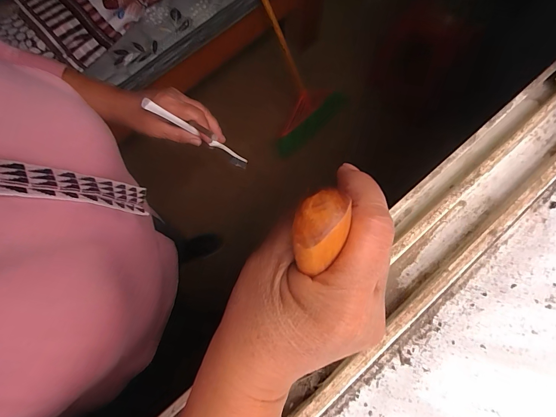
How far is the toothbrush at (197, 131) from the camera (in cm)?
43.4
